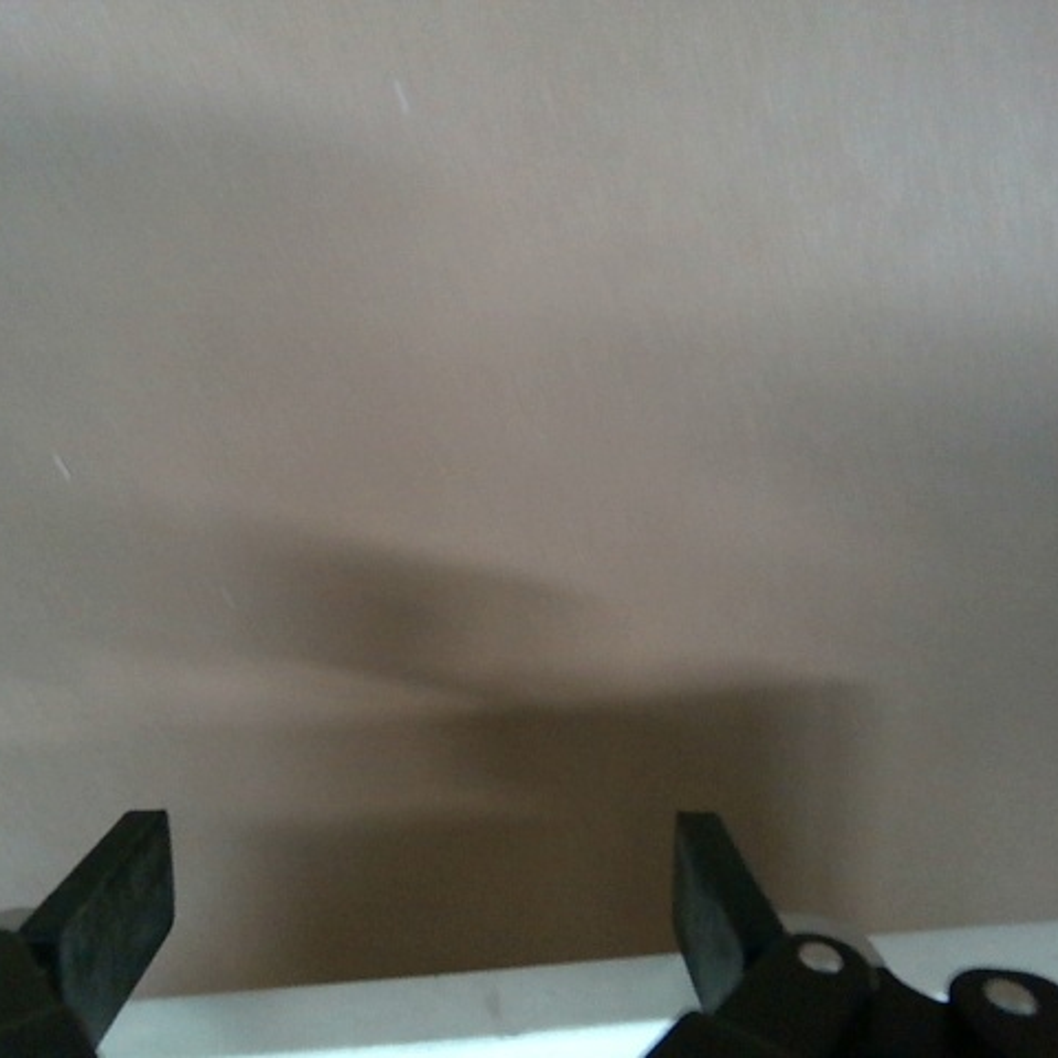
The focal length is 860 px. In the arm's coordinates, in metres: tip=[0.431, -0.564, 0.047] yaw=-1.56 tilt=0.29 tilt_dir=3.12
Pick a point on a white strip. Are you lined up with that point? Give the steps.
White strip: at (426, 1003)
Spot straight below the gripper: (436, 704)
Error right in the image ~ 0.001 m
Error up in the image ~ -0.023 m
Image right, in the arm's axes = (cos(yaw), sin(yaw)) = (cos(-1.56), sin(-1.56)) = (0.011, -1.000)
Image up, in the arm's axes = (-sin(yaw), cos(yaw)) = (1.000, 0.011)
Move = error right * image right + error up * image up = 0.001 * (0.011, -1.000) + (-0.023) * (1.000, 0.011) = (-0.023, -0.001) m
Goal = tip + move = (0.431, -0.564) + (-0.023, -0.001) = (0.408, -0.565) m
Length of the move = sqrt((-0.023)**2 + (-0.001)**2) = 0.023 m
Lined up (within 0.02 m)? 0.023 >= 0.02, so no
